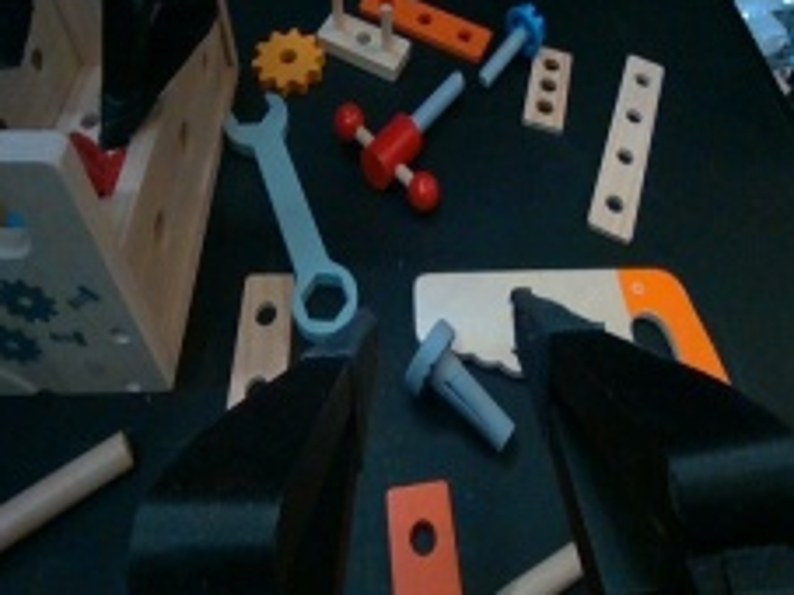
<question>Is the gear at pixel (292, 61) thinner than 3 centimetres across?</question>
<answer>nope</answer>
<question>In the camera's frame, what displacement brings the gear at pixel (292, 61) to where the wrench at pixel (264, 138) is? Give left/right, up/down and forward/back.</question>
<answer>0.7 centimetres to the left / 4.6 centimetres down / 4.0 centimetres back</answer>
